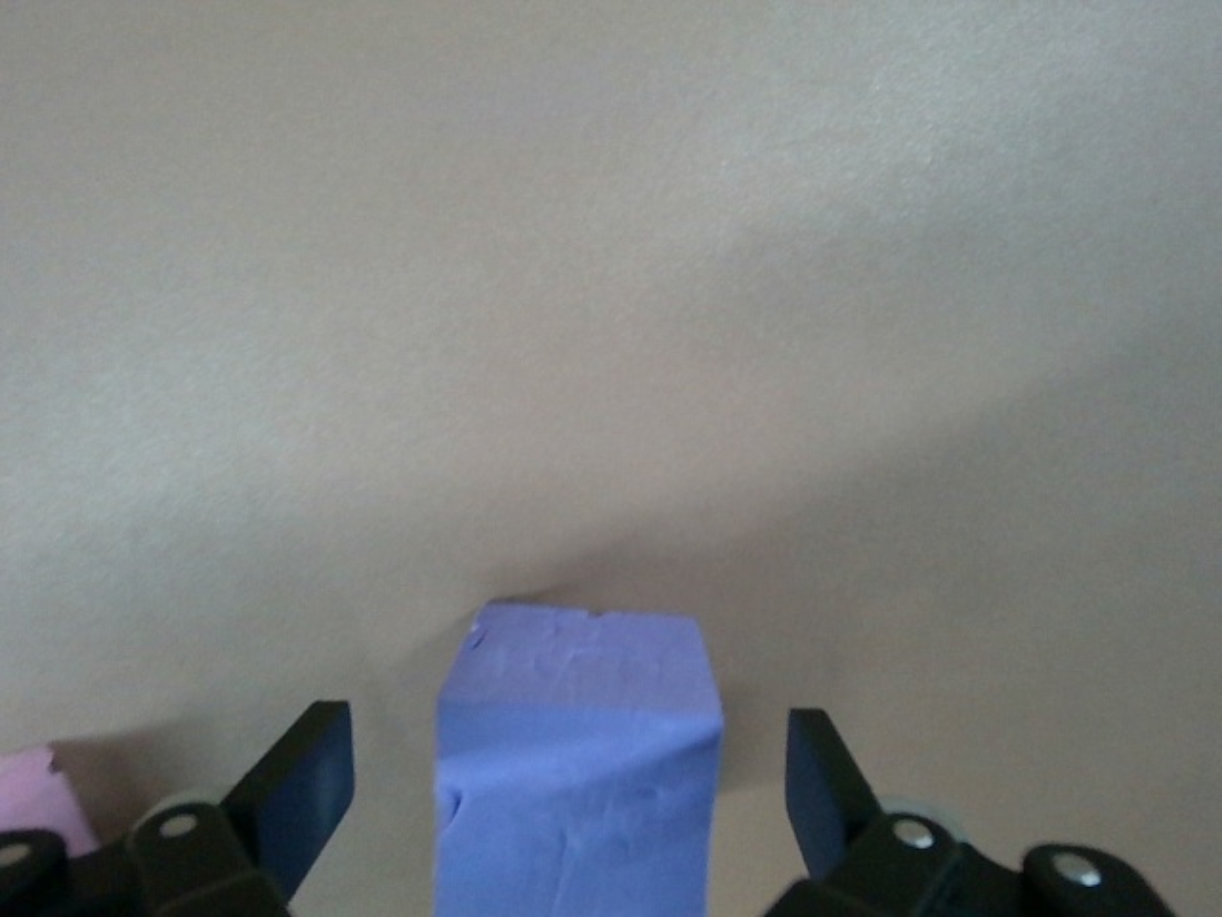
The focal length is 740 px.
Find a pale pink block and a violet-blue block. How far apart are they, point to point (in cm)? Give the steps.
Pale pink block: pixel (35, 793), depth ≈ 21.5 cm
Violet-blue block: pixel (579, 717), depth ≈ 14.6 cm
Offset in the image plane ≈ 16.9 cm
Depth offset = 21.5 - 14.6 = 6.9 cm
Distance = √(offset in the image plane² + depth offset²) = √(16.9² + 6.9²) = 18.3 cm
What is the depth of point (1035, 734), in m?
0.215
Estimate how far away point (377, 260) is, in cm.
19.1
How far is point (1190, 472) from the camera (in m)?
0.203
